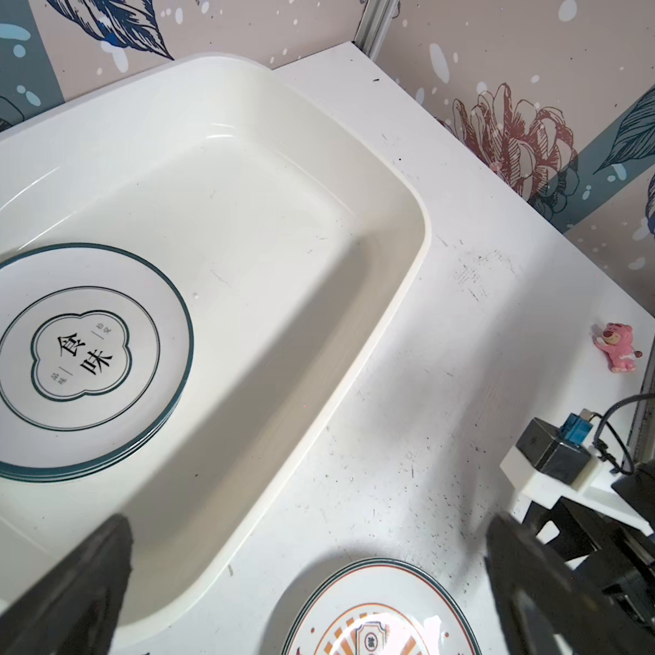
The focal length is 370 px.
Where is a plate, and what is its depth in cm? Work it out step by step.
Position in the image: (61, 353)
Edges: (11, 258), (109, 465)
Size in pixels = √((109 - 11)² + (465 - 258)²) = 229 px
Physical size ≈ 18.2 cm
Distance from the camera = focal length × physical size / size in pixels = 370 × 18.2 / 229 = 29.4 cm
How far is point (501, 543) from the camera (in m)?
0.089
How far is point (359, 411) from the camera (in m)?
0.380
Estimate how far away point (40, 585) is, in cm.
6.9
